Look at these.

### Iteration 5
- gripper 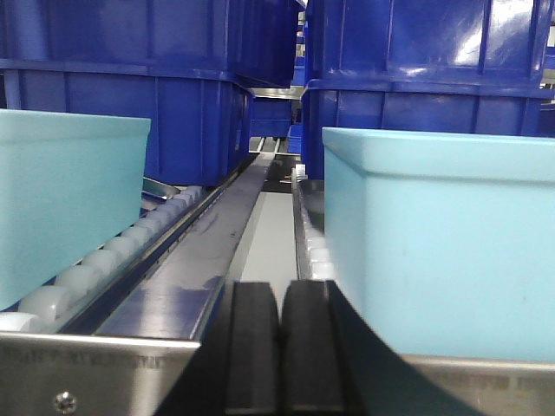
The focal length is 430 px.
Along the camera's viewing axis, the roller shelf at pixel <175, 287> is 281 mm out.
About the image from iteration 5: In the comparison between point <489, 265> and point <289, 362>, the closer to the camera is point <289, 362>.
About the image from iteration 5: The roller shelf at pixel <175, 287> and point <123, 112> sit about 403 mm from each other.

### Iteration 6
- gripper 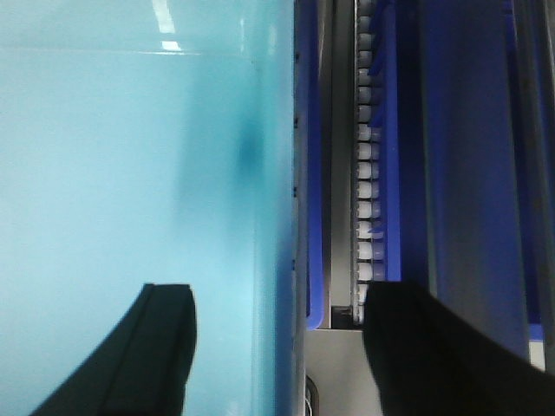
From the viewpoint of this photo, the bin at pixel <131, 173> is 210 mm away.
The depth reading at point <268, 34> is 197 mm.
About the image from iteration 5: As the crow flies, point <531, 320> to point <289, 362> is 193 mm.
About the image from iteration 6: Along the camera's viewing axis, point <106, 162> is 211 mm out.
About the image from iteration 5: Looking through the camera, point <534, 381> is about 207 mm away.
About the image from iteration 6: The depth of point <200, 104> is 215 mm.
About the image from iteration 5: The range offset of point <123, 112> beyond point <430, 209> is 402 mm.
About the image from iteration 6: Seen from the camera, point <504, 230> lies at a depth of 189 mm.
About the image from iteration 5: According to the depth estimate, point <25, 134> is 255 mm from the camera.
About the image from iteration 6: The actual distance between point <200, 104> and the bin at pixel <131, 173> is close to 48 mm.
